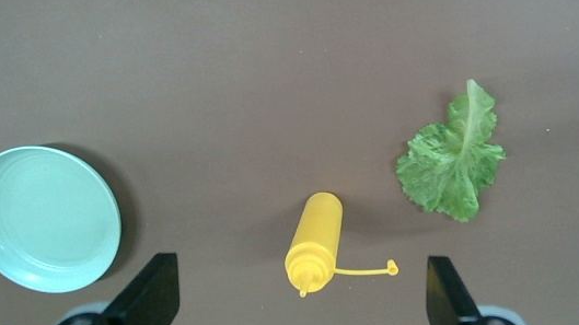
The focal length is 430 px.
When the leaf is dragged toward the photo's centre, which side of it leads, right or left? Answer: Left.
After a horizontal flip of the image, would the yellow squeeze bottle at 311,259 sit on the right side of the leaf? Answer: Yes.
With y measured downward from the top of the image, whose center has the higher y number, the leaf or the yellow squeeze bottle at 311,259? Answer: The yellow squeeze bottle.
